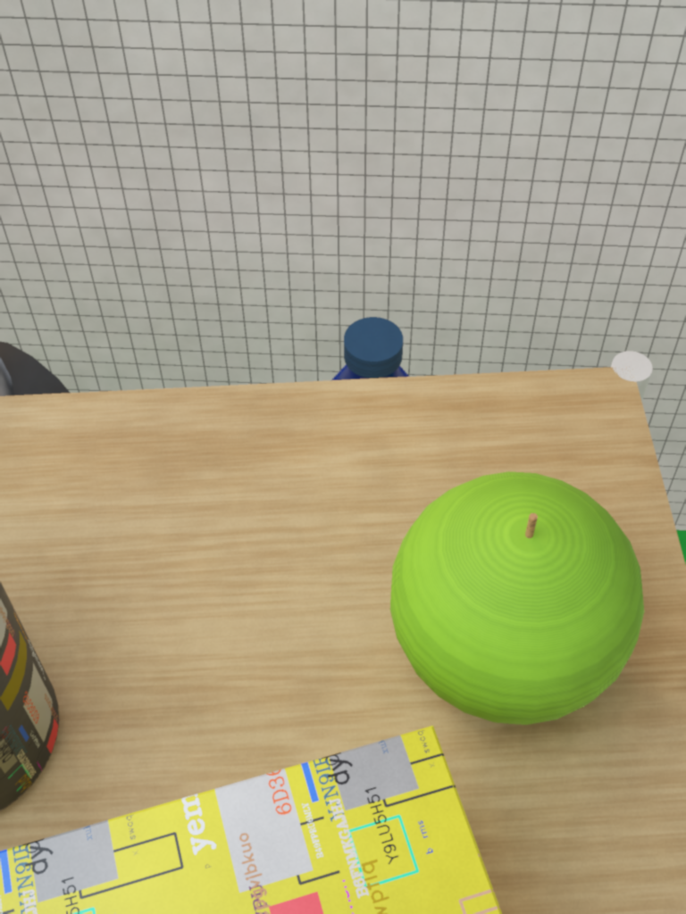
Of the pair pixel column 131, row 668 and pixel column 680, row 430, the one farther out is pixel column 680, row 430.
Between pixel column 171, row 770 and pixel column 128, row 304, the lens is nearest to pixel column 171, row 770.
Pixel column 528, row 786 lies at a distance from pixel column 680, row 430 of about 87.9 cm.
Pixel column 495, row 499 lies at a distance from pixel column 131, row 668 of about 14.5 cm.
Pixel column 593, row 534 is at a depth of 35.3 cm.
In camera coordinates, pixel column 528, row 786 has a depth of 38.0 cm.
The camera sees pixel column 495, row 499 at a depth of 35.8 cm.
